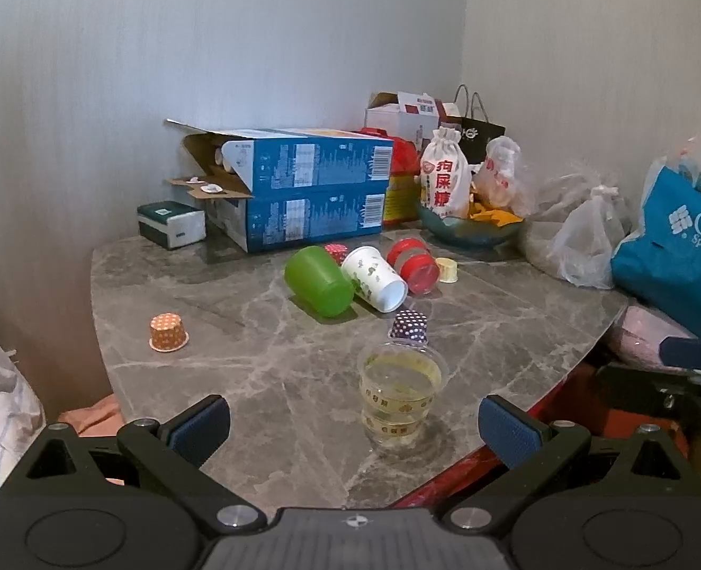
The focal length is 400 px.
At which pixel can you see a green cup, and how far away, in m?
(318, 280), 0.494 m

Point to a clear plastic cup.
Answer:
(400, 391)

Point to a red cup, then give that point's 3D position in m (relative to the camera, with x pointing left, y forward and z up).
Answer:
[414, 266], at (-0.094, 0.572, 0.028)

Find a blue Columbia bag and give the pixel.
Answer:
(697, 261)

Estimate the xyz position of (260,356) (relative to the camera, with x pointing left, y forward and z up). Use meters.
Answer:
(0.100, 0.425, -0.079)

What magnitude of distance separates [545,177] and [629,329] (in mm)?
394

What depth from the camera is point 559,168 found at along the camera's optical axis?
0.822 meters

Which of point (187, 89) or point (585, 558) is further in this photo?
point (187, 89)

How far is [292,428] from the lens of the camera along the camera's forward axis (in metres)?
0.334

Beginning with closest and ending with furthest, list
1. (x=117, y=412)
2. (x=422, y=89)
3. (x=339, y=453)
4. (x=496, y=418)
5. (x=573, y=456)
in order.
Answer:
(x=573, y=456), (x=496, y=418), (x=339, y=453), (x=117, y=412), (x=422, y=89)

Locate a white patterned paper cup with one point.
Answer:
(373, 279)

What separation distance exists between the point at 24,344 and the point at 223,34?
80.8 cm

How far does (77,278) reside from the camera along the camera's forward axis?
702 mm

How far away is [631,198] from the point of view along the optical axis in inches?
32.90

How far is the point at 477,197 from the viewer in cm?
84.3

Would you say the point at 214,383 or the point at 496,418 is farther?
the point at 214,383

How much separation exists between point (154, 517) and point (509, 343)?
49.8 cm

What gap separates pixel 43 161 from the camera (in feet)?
1.877

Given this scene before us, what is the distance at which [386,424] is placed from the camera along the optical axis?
30.8 cm

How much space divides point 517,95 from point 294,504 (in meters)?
1.211

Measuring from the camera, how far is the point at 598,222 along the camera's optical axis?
704 millimetres

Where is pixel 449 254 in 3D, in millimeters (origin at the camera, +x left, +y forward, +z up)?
(-194, 761, 62)
